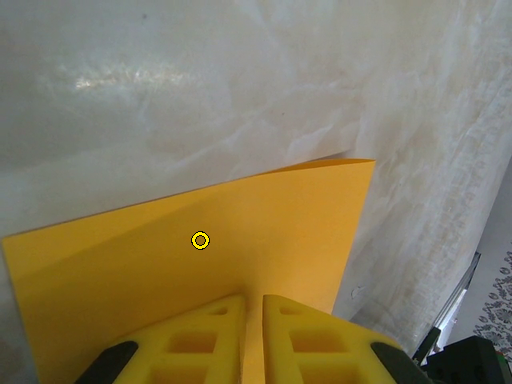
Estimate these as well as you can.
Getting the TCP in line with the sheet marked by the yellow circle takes 1 cm to the left and 3 cm up.
